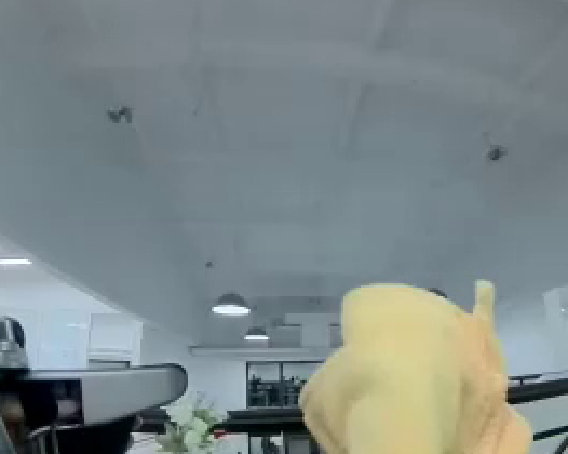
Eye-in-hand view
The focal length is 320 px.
Is the spot at (214, 448) nearer than 1.3 feet to the camera or not? -> No
What distance is there between the spot at (333, 63) and the spot at (214, 277), in feet? -> Around 15.6 feet
How far away from the viewer does the spot at (214, 277) sit, in feet? -> Around 21.1 feet
Determine whether the spot at (353, 35) is located at a distance greater than 20 feet from the camera. -> No
What depth would a depth sensor at the camera report for the spot at (145, 385), in feet? -> Around 0.6 feet
Now determine: the spot at (333, 63) or the spot at (253, 158), which is farther from the camera? -> The spot at (253, 158)
Estimate depth: the spot at (521, 292). [feet] -> Around 11.6 feet
